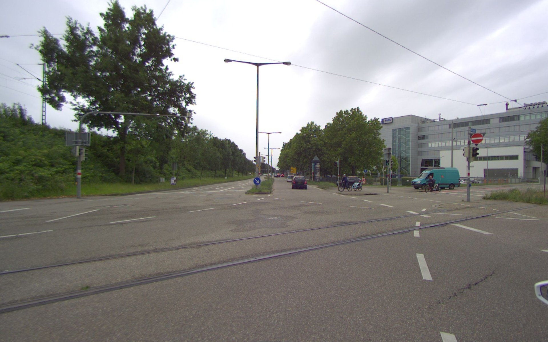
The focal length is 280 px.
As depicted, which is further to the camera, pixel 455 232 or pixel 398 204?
pixel 398 204

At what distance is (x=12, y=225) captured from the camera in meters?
7.74

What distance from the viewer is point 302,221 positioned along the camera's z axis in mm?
8224

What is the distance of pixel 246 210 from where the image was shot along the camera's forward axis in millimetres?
10299

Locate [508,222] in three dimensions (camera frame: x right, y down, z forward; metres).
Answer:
(6.72, 1.38, 8.12)

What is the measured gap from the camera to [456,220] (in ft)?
27.8

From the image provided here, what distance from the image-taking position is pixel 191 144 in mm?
46697

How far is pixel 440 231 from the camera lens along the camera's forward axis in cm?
695

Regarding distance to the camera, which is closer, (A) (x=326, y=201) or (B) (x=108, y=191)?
(A) (x=326, y=201)

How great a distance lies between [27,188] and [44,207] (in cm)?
803

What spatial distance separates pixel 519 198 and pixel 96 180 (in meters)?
32.0

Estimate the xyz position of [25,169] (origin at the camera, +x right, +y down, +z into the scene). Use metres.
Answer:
(-16.09, -0.21, 18.04)

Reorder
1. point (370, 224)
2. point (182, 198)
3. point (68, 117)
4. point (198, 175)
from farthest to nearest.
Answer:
point (198, 175) → point (68, 117) → point (182, 198) → point (370, 224)

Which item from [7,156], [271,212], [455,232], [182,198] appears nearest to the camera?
[455,232]

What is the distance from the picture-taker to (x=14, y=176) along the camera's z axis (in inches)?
672

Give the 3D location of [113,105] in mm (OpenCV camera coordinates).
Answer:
(-18564, -7457, 32041)

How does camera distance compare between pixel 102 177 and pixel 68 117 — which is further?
pixel 68 117

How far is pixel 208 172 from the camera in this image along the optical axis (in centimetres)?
7893

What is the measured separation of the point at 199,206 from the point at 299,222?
17.0 feet

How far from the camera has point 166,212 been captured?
32.6 ft

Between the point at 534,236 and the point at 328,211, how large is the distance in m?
5.41

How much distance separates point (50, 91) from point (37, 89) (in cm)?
704

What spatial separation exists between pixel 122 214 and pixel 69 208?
3440 millimetres
